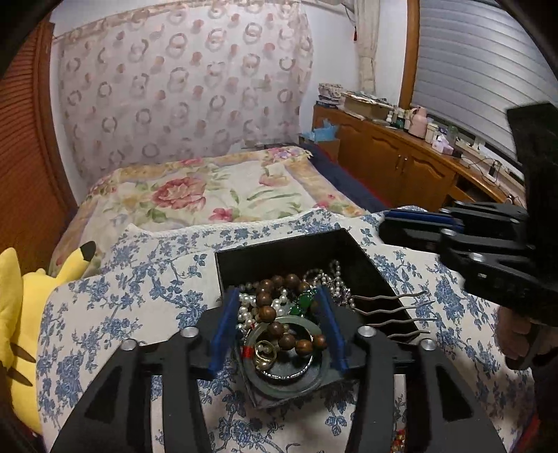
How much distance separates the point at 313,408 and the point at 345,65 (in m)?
2.533

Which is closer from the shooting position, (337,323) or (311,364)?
(337,323)

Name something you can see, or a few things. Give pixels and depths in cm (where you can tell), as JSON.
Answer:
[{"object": "black jewelry box", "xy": [279, 251], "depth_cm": 19.6}, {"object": "jade bangle", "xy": [315, 329]}]

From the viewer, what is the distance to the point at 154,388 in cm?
12.7

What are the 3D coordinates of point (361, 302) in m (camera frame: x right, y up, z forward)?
(0.074, -0.058, 0.175)

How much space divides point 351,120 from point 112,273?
183.9 cm

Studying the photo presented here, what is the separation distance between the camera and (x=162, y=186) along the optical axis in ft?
3.049

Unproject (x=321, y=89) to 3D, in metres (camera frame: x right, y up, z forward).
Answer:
(0.432, 1.498, 1.774)

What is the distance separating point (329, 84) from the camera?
5.725ft

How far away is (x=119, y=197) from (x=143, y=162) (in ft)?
3.270

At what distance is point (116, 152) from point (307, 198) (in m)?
1.692

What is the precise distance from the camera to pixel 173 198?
853 mm

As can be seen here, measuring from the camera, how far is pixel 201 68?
4.133ft

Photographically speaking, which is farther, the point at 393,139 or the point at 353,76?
the point at 353,76

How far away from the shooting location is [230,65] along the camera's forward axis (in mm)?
1339

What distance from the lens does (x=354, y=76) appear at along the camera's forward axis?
1609 millimetres

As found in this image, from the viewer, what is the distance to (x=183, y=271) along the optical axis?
226 millimetres

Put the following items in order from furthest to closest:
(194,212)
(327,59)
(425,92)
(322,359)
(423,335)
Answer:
1. (327,59)
2. (425,92)
3. (194,212)
4. (423,335)
5. (322,359)
